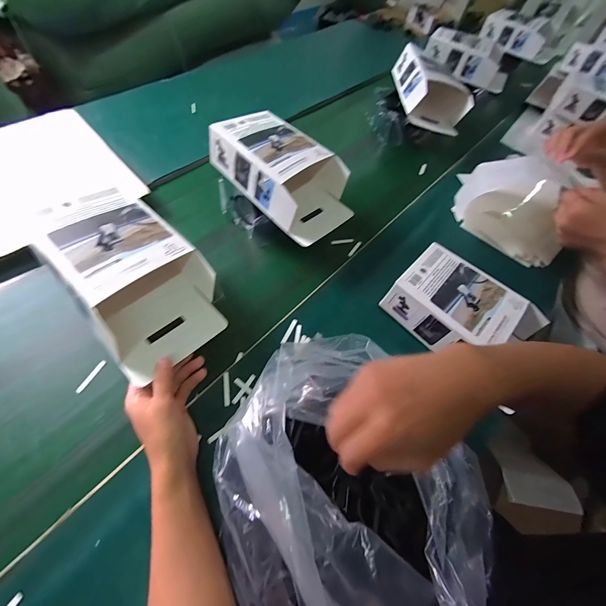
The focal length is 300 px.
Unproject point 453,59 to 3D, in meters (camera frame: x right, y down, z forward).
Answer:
(0.459, -0.743, 0.920)

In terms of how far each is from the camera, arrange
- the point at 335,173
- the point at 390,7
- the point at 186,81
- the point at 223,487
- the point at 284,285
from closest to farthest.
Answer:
the point at 223,487 → the point at 335,173 → the point at 284,285 → the point at 186,81 → the point at 390,7

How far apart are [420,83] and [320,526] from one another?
2.932 ft

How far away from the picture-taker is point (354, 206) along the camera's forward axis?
99.5cm

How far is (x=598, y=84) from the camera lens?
0.83m

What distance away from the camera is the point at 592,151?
1.839ft

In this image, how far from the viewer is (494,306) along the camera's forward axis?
462 mm

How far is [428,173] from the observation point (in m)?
0.77

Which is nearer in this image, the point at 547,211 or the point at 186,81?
the point at 547,211

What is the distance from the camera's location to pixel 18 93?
107.8cm

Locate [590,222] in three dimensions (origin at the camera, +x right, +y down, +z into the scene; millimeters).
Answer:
(455, -127, 477)

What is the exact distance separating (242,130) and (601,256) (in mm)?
638

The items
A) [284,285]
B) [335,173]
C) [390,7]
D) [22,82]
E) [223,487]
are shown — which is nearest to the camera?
[223,487]

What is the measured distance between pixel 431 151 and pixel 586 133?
338 mm

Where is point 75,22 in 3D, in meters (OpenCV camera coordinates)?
(-0.800, -0.987, 1.058)

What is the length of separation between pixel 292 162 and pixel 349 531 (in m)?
0.49

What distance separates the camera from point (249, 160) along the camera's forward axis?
0.49m

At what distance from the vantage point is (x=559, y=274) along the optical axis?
63.8 cm

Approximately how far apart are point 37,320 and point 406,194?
0.85 m

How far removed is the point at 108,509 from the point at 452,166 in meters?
0.95

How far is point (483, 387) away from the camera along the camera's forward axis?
0.23 metres

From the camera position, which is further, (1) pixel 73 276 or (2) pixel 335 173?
(2) pixel 335 173
